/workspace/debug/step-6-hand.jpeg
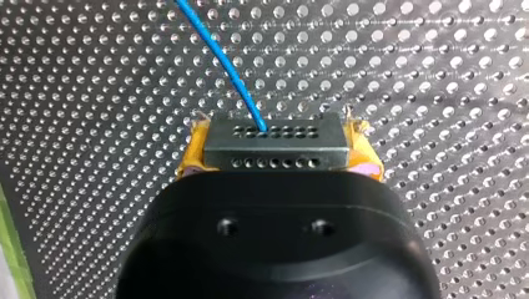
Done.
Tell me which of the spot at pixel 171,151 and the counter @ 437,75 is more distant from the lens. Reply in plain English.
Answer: That would be the spot at pixel 171,151.
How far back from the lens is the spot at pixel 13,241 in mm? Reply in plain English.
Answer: It's about 553 mm away.
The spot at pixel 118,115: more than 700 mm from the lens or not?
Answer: nope
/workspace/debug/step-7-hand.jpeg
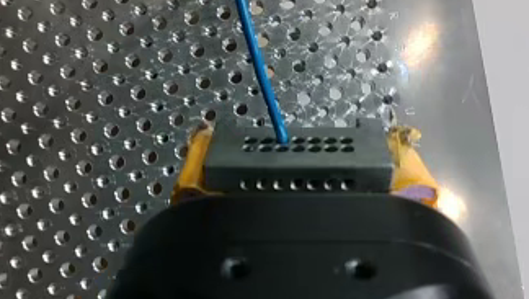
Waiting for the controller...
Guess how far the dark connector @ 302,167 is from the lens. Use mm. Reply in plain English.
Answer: Estimated at 113 mm.
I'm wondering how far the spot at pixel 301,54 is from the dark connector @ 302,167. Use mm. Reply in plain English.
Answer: About 202 mm, straight-line.
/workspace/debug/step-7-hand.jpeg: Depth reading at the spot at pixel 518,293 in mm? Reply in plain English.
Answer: It's 293 mm away.
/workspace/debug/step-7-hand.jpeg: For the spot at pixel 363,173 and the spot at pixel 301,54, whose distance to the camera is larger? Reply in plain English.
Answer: The spot at pixel 301,54 is deeper.
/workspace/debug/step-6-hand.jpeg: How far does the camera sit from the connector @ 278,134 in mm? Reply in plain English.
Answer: It's roughly 125 mm from the lens.
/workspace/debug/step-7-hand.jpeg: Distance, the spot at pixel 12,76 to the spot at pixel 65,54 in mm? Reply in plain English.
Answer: Around 35 mm, point to point.
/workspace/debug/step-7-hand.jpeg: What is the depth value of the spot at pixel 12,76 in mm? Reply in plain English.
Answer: About 310 mm.
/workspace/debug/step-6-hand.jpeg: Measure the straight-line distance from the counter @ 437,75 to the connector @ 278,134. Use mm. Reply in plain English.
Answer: Roughly 224 mm.
